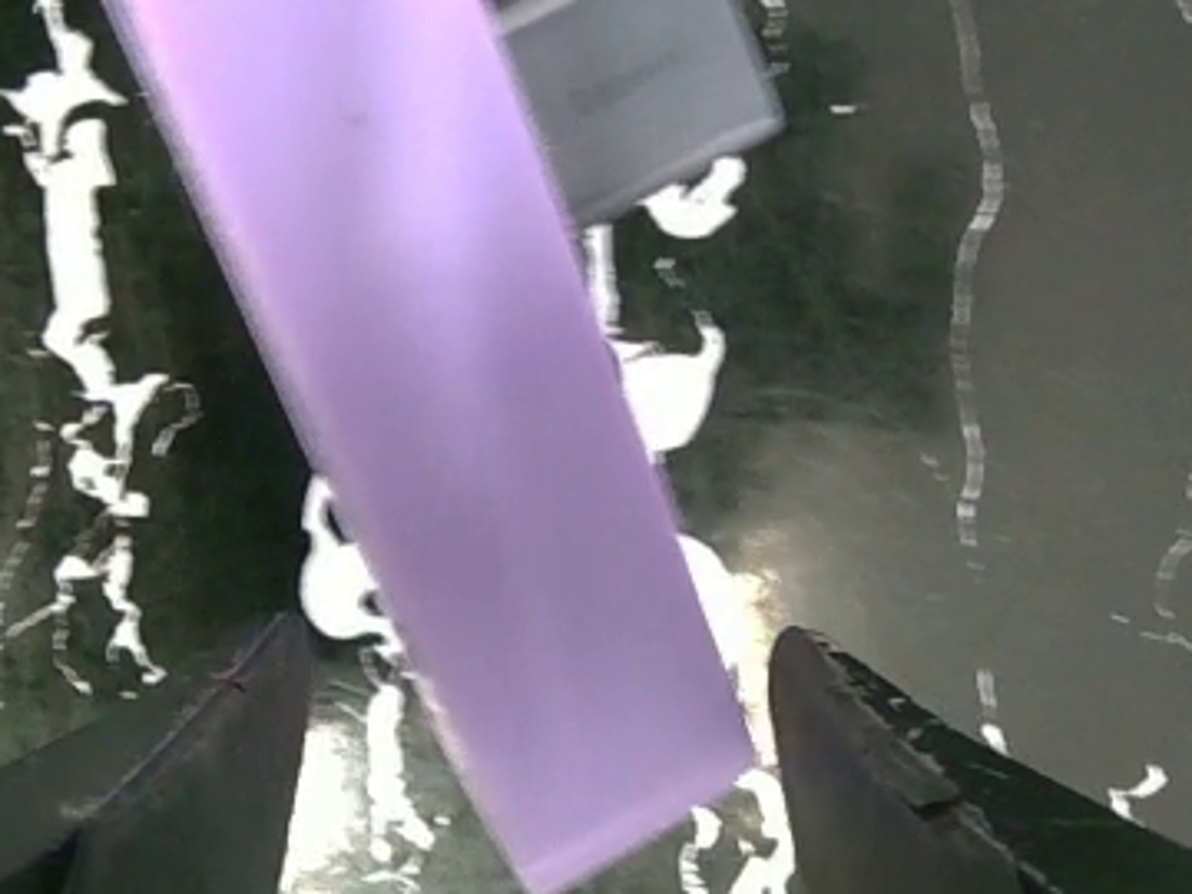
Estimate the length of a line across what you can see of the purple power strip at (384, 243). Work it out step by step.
True span: about 3.2 cm
Opposite edges: (241, 307), (547, 171)
Span in the image = sqrt((547 - 241)^2 + (307 - 171)^2) = 335 px
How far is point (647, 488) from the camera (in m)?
0.13
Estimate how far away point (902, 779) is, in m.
0.10
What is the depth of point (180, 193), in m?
0.16
